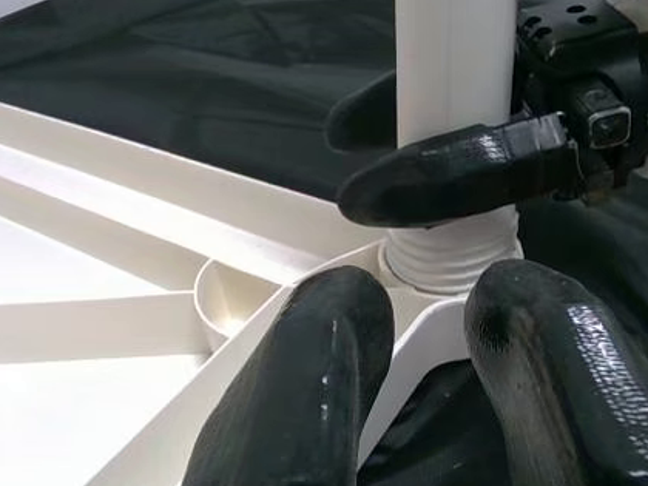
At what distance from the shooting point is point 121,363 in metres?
0.24

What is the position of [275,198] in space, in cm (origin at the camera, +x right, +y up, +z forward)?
(-1.9, 1.8, 25.9)

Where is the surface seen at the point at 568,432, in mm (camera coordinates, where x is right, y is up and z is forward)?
(24, -19, 60)

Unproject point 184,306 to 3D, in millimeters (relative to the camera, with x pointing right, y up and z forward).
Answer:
(-52, -24, 242)

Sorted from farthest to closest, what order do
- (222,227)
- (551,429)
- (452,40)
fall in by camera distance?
1. (222,227)
2. (452,40)
3. (551,429)

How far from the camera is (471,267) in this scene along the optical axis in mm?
210

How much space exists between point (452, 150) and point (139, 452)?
123 millimetres

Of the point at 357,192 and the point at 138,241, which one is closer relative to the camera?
the point at 357,192

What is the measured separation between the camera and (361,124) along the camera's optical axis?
9.30 inches

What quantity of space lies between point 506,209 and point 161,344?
0.451 feet

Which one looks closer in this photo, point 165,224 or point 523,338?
point 523,338

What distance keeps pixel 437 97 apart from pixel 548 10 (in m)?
0.05

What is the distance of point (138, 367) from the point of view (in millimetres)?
240

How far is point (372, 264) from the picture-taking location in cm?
22.9

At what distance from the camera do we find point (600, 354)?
0.213ft

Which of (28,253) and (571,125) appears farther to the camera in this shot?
(28,253)

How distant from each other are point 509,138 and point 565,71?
0.094ft

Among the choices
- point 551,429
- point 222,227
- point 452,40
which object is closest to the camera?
point 551,429

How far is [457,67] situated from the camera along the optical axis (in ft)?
0.60

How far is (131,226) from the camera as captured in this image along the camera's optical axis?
0.921ft

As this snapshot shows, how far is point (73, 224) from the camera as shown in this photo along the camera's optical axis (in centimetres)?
30.4

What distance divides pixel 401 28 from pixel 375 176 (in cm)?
4.4

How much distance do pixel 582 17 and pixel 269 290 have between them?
0.488 feet
